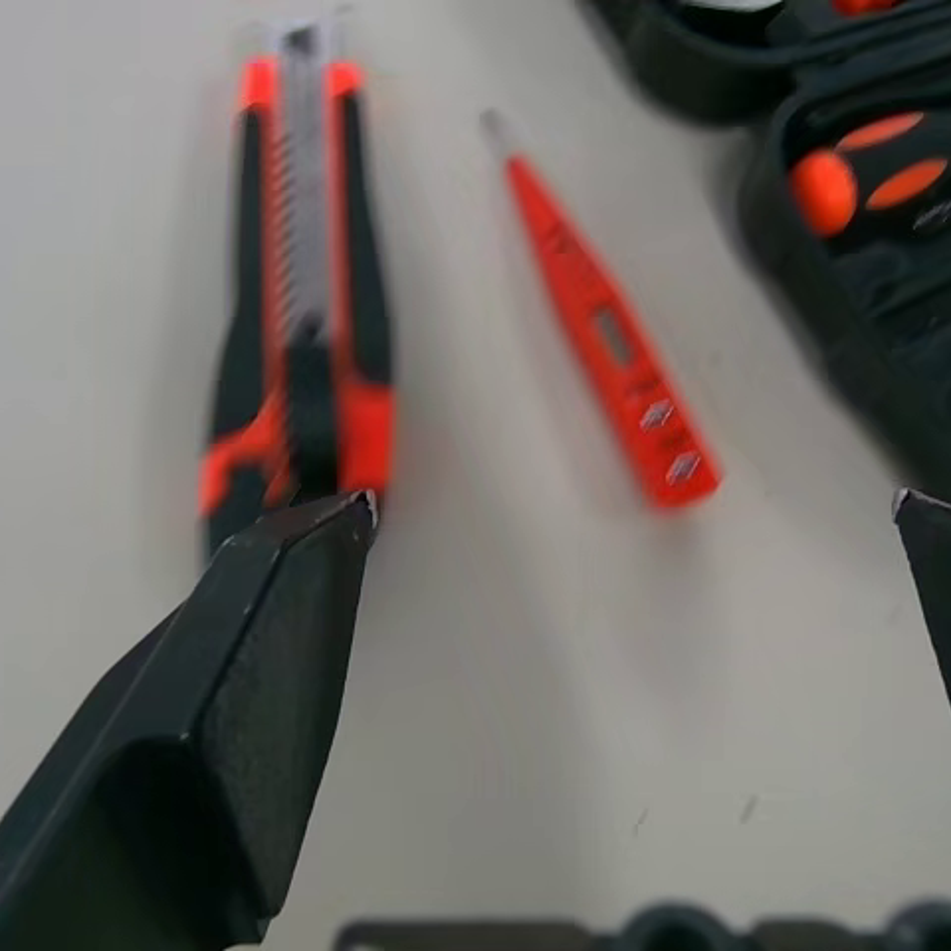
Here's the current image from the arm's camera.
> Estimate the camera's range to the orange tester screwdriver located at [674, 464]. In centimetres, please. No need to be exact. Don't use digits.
eighteen centimetres
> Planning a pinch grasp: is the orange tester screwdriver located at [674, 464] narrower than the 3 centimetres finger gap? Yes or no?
yes
